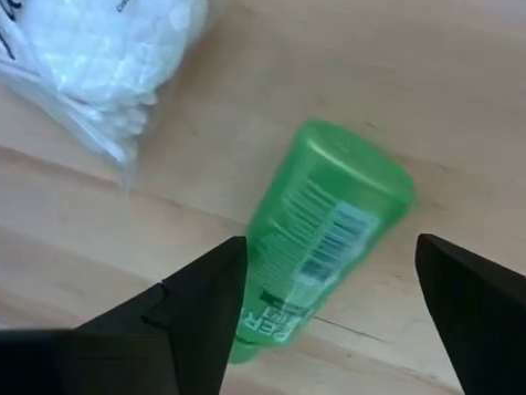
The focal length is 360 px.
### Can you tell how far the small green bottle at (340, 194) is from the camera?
9.1 cm

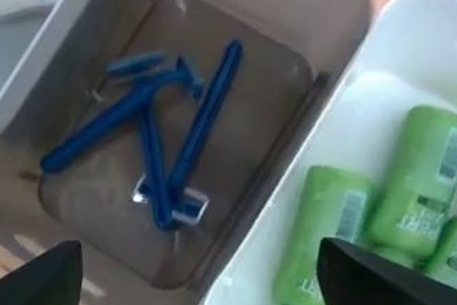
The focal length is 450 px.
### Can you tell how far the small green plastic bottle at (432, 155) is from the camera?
23.9 cm

